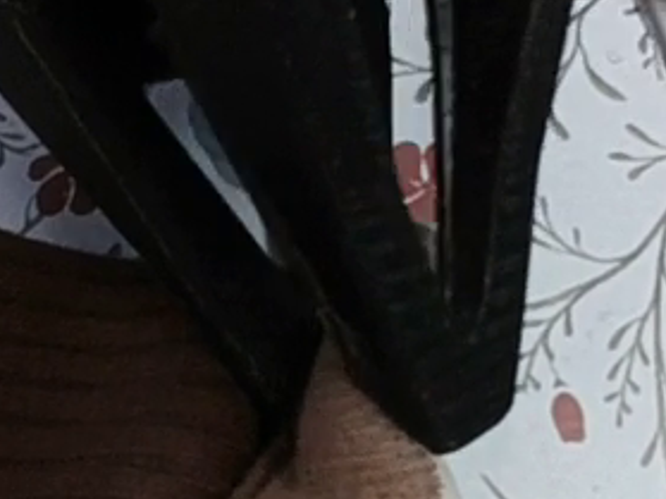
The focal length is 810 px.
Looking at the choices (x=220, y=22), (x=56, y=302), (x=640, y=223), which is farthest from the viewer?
(x=640, y=223)

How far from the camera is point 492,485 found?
11.9cm

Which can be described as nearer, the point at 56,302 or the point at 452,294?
the point at 452,294

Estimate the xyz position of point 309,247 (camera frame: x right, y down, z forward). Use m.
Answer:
(-0.002, 0.000, 0.085)

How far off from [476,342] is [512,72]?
0.03m

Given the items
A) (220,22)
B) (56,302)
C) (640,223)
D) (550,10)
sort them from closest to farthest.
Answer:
1. (220,22)
2. (550,10)
3. (56,302)
4. (640,223)

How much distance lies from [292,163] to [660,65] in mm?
119

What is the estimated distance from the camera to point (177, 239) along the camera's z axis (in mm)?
100

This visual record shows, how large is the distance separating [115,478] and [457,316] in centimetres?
5.0

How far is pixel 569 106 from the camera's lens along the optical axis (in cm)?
15.7

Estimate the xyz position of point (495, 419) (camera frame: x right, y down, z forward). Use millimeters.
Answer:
(21, 22, 101)

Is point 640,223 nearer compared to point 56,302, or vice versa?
point 56,302

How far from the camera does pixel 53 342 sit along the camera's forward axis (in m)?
0.12

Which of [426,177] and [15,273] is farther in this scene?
[426,177]

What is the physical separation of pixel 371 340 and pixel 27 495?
5.5 centimetres

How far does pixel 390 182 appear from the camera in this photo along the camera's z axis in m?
0.08

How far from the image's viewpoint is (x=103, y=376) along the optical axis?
0.11 meters

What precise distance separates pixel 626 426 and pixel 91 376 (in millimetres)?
84

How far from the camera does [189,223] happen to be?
10.0cm

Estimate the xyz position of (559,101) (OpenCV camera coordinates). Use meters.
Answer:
(0.046, -0.030, 0.158)

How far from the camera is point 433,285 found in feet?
0.30

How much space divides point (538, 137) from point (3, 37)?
0.228 feet

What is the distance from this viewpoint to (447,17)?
0.10 meters
